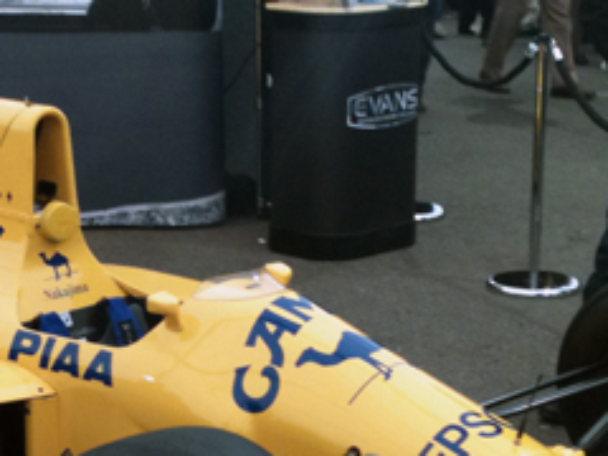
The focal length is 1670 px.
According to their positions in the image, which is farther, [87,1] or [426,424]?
[87,1]

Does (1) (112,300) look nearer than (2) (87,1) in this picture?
Yes

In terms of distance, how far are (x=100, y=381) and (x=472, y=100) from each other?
8361mm

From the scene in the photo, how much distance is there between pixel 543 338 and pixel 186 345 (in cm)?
264

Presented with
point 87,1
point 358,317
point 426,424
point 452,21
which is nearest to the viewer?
point 426,424

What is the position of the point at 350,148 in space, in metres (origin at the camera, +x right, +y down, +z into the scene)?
(0.20, -0.35, 7.47)

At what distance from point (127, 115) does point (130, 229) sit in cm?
57

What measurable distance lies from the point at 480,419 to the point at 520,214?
4.87 meters

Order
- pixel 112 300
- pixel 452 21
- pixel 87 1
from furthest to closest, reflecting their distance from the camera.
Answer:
pixel 452 21 → pixel 87 1 → pixel 112 300

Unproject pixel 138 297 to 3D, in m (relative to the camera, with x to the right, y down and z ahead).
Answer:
(-0.49, 0.20, 4.89)

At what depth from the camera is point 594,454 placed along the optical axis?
15.1 feet

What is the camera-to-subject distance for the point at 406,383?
12.7 feet

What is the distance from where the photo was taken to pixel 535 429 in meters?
5.44

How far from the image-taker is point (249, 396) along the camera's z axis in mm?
3906

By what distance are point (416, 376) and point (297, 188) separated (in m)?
3.70

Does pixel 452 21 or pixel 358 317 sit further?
pixel 452 21

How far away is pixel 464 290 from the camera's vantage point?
7.11 metres

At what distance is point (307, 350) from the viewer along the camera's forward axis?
389 cm

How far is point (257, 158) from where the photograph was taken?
28.0 feet

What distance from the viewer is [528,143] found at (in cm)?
1061

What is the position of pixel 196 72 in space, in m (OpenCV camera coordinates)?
(-0.52, -0.74, 8.06)

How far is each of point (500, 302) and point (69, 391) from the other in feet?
10.0

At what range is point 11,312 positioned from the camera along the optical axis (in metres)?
4.49
